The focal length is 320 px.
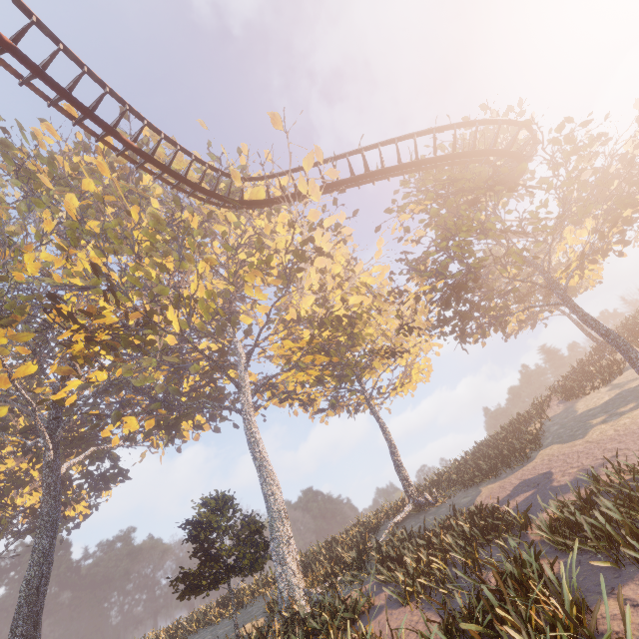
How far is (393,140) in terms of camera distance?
663 inches

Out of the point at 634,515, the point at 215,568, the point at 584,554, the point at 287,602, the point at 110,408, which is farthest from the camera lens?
the point at 110,408

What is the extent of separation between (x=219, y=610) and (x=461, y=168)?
3226 cm

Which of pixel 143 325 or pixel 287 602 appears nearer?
pixel 287 602

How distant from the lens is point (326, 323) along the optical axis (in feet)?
75.4

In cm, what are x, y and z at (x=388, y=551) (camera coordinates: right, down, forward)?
(328, 1097, 1509)

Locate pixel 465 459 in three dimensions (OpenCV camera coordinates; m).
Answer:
(11.82, 11.34, 25.83)

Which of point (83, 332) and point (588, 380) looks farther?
point (588, 380)

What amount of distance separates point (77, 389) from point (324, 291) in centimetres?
1888

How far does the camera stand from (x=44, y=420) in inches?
842

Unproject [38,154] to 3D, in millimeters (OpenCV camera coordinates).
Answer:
(-21800, -12817, 24781)

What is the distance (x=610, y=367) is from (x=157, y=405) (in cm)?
3325

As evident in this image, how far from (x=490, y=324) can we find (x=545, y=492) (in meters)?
9.89

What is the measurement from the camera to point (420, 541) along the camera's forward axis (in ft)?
44.3

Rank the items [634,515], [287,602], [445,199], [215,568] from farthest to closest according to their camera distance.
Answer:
[445,199] → [215,568] → [287,602] → [634,515]

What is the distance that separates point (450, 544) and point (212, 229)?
2557cm

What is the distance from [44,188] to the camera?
26438 mm

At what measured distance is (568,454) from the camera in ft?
52.1

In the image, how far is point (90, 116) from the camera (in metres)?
13.2

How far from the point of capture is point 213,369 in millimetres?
27078

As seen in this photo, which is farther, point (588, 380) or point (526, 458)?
point (588, 380)

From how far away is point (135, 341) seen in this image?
2062cm

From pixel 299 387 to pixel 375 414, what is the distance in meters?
6.62
